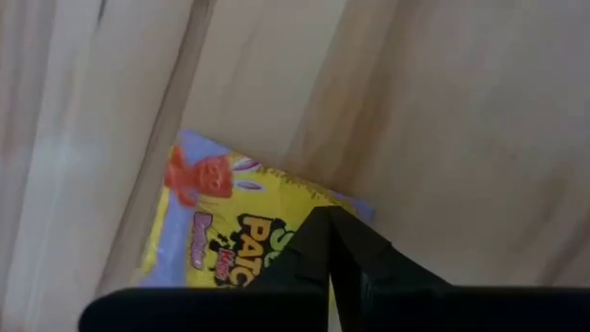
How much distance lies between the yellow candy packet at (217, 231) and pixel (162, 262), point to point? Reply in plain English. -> About 1.2 inches apart.
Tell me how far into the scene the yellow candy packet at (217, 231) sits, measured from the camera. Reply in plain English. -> It's 4.6 inches away.
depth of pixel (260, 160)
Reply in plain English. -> About 4.5 inches.
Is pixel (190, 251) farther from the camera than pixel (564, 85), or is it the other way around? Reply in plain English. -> Pixel (190, 251) is the more distant one.
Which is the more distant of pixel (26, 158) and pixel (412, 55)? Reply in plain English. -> Pixel (26, 158) is the more distant one.
